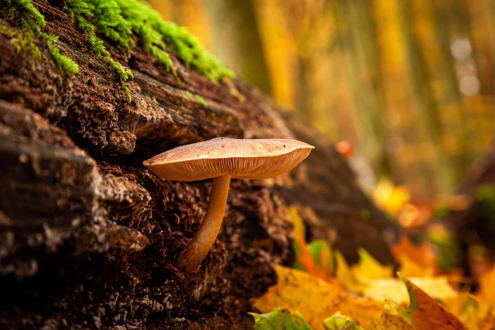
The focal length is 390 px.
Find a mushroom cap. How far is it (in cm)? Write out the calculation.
Pixel: (229, 158)
Edge pixels: (144, 164), (313, 148)
Size in the image = √((313 - 144)² + (164 - 148)²) = 170 px
Real size ≈ 7.6 cm
Depth = focal length × real size / size in the image = 390 × 7.6 / 170 = 17.4 cm
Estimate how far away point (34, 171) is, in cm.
13.8
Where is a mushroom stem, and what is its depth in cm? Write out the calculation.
Pixel: (205, 227)
Edge pixels: (186, 271), (229, 176)
Size in the image = √((229 - 186)² + (271 - 176)²) = 104 px
Real size ≈ 5.0 cm
Depth = focal length × real size / size in the image = 390 × 5.0 / 104 = 18.8 cm
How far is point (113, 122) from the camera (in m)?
0.182
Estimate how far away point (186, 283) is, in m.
0.185
